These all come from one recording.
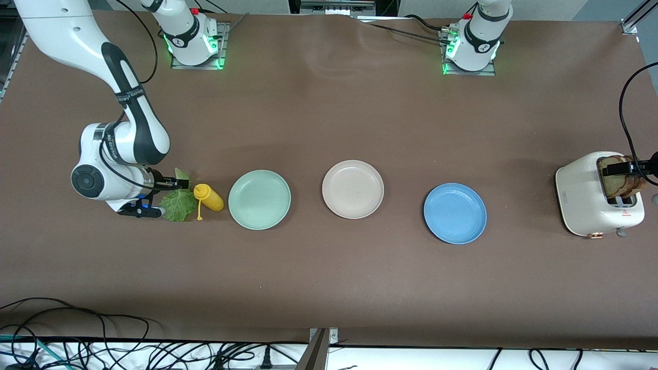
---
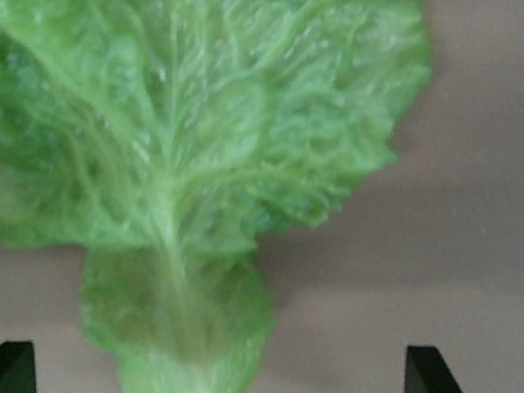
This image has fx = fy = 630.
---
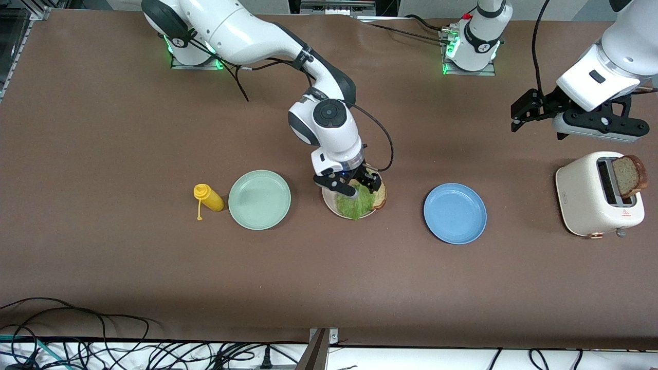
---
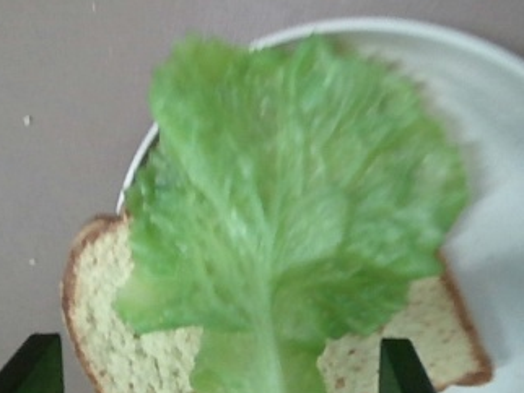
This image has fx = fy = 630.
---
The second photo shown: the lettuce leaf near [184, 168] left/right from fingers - Left by 0.4 inches.
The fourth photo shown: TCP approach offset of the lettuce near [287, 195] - 1.8 inches.
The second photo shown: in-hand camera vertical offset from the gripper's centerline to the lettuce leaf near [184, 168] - Up by 2.0 inches.
